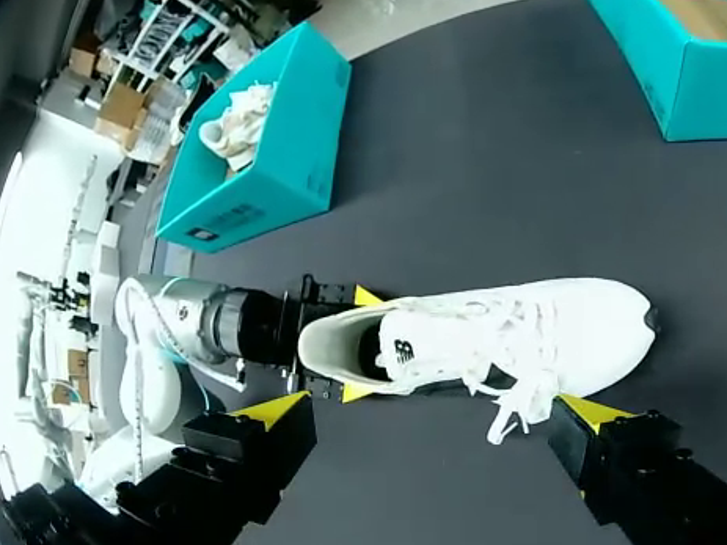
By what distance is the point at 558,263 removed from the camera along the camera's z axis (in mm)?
263

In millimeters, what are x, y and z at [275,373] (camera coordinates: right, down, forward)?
(-135, 145, 463)

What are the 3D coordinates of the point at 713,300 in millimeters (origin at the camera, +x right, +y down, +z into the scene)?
(296, 24, 161)

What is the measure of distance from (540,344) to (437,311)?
0.251 feet

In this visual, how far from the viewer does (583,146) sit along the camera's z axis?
265 mm

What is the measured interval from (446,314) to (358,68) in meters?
0.499

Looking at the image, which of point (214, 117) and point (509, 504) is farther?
point (214, 117)

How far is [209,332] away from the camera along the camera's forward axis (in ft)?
1.072

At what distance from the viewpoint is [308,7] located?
262.5 centimetres

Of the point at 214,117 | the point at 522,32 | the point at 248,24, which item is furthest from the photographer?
the point at 248,24

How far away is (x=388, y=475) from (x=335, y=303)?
0.202 m

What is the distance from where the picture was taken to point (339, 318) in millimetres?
286

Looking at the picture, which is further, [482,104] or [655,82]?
[482,104]

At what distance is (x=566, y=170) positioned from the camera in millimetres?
273

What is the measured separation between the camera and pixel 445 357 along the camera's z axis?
0.718ft

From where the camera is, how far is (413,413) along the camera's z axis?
0.320 m

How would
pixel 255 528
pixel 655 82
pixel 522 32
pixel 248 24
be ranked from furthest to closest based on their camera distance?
pixel 248 24 → pixel 255 528 → pixel 522 32 → pixel 655 82

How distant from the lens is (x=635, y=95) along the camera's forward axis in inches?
9.12

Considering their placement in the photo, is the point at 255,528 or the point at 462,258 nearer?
the point at 462,258

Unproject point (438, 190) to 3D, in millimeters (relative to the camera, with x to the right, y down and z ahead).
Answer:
(83, -93, 358)

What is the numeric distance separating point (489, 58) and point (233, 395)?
2.178 feet

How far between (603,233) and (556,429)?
9.37 inches

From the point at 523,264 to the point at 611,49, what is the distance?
0.314m
